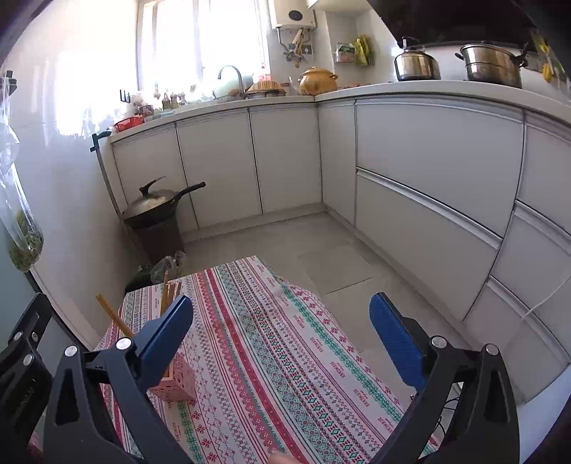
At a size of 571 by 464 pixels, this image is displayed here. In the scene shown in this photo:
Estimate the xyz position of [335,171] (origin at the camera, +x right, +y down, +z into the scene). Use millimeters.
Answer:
(299, -358, 1155)

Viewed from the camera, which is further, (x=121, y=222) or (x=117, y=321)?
(x=121, y=222)

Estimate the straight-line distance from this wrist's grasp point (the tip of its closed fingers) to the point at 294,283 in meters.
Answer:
0.82

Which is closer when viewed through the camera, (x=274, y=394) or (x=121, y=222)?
(x=274, y=394)

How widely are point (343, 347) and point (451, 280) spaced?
1.549 ft

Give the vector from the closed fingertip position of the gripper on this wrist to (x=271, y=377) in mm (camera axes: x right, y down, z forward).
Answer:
(-20, 215, 203)

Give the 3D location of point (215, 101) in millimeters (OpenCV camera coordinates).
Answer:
(-499, -1003, 1367)

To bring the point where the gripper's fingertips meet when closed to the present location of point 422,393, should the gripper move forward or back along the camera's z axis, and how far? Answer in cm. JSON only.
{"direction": "back", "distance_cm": 8.7}

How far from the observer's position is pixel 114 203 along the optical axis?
0.73 metres

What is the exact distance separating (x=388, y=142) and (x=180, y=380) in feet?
2.98

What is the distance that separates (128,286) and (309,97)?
1.39m

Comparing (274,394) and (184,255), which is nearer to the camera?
(274,394)

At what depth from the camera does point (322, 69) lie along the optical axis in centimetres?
98.1

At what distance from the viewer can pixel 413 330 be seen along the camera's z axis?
0.238 feet

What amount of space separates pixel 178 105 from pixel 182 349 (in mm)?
1686

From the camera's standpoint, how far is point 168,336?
8.0cm

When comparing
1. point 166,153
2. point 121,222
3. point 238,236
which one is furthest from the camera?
point 238,236

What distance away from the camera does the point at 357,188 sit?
100.4 centimetres

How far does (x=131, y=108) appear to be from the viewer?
3.684ft

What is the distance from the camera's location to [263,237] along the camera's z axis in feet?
4.20

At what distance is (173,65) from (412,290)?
2200 mm

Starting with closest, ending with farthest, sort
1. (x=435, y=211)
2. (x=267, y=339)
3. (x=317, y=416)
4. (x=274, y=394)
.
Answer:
(x=317, y=416) → (x=274, y=394) → (x=267, y=339) → (x=435, y=211)

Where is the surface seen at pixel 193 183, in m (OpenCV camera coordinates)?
(-0.495, -0.294, 1.135)

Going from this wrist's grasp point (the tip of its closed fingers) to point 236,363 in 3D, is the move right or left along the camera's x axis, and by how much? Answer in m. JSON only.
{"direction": "left", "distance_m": 0.087}

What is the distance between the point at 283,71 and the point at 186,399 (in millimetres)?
1969

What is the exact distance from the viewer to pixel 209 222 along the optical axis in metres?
1.28

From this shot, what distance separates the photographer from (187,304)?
0.10 metres
